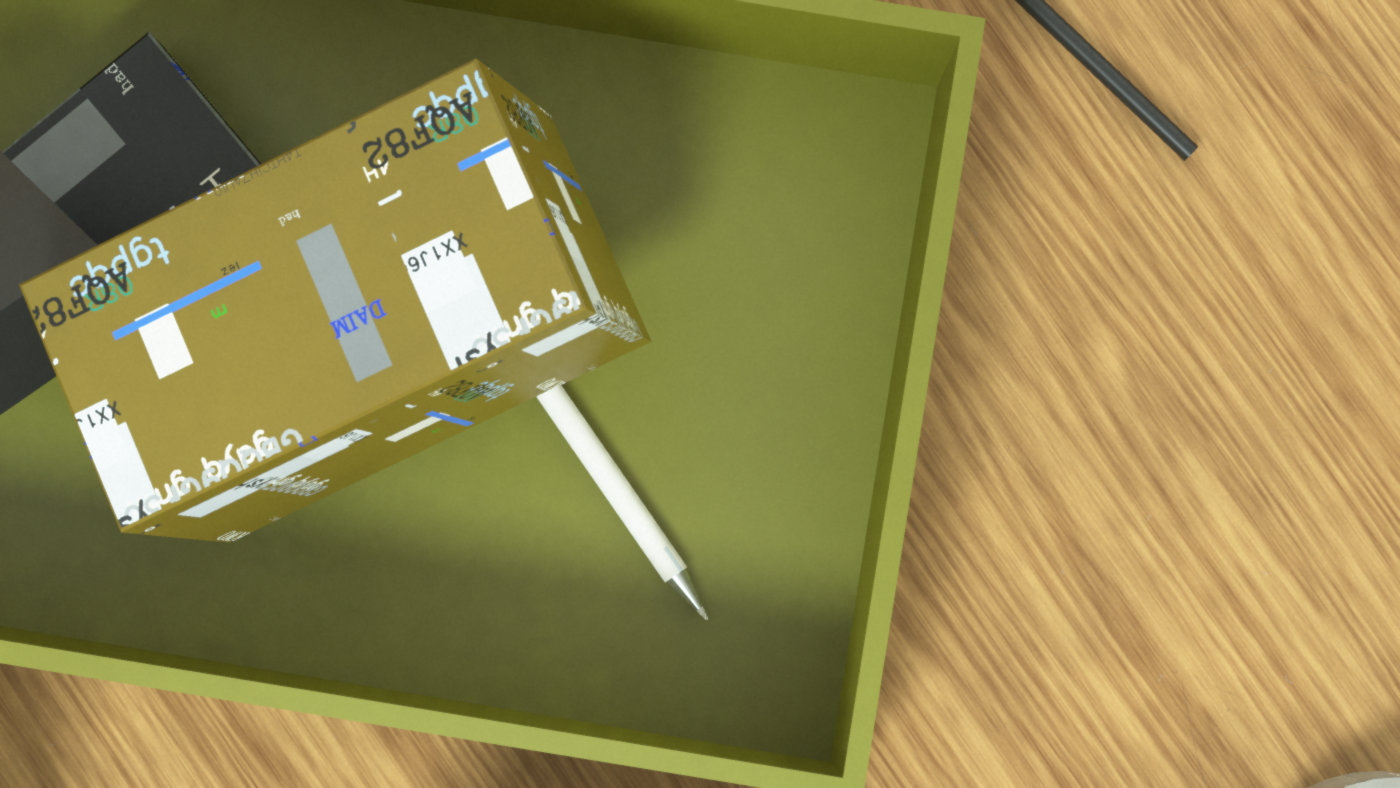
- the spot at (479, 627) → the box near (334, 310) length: 0.142 metres
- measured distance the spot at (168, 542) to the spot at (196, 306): 0.126 metres
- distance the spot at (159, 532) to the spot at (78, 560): 0.096 metres
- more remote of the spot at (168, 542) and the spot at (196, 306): the spot at (168, 542)
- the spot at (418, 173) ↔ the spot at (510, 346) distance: 0.047 metres
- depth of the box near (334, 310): 0.681 metres
